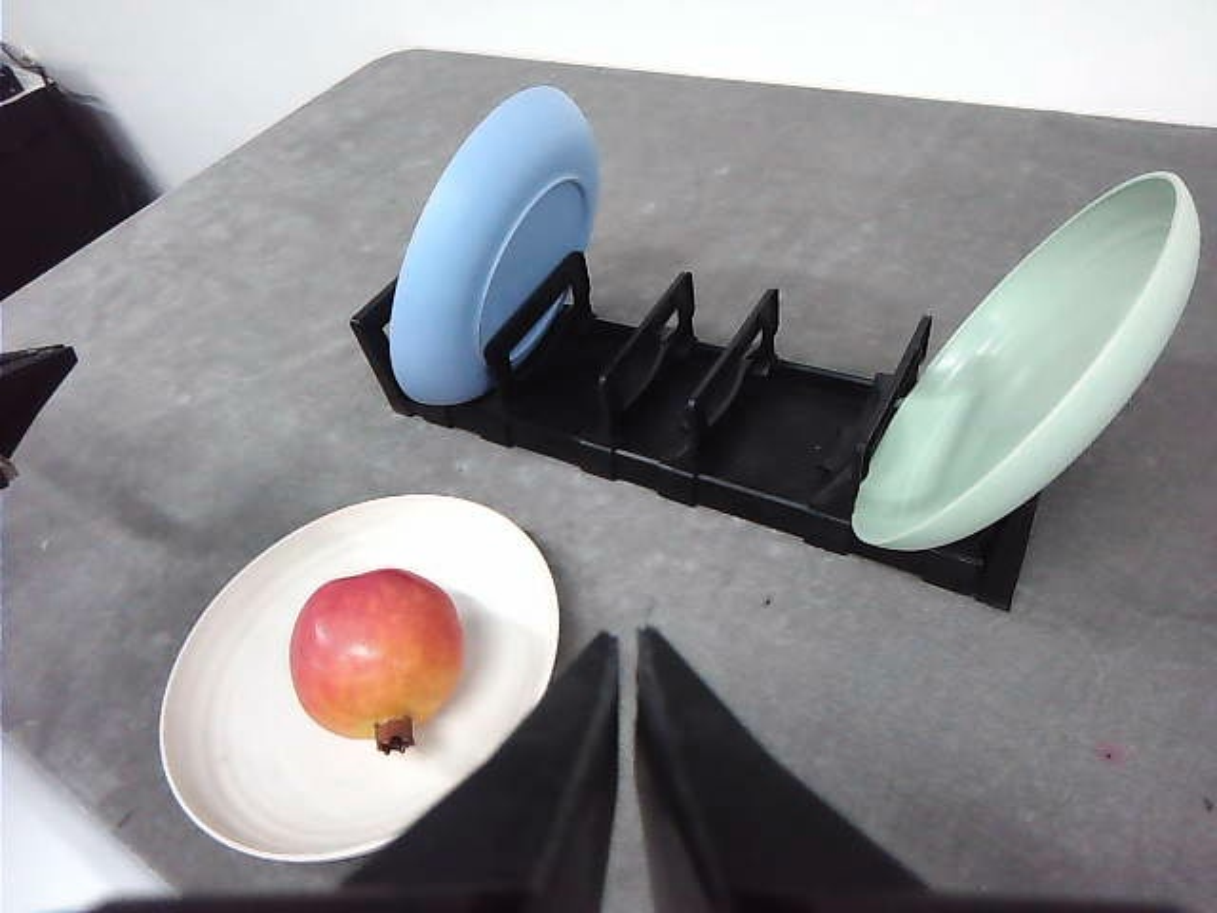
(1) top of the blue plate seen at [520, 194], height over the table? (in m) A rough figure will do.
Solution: 0.19 m.
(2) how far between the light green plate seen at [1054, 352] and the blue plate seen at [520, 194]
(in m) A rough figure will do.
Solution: 0.28 m.
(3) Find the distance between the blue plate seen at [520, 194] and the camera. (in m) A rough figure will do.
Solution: 0.46 m.
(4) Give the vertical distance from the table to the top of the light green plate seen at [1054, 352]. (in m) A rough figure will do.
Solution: 0.18 m.
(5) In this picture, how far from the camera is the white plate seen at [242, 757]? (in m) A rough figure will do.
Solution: 0.42 m.
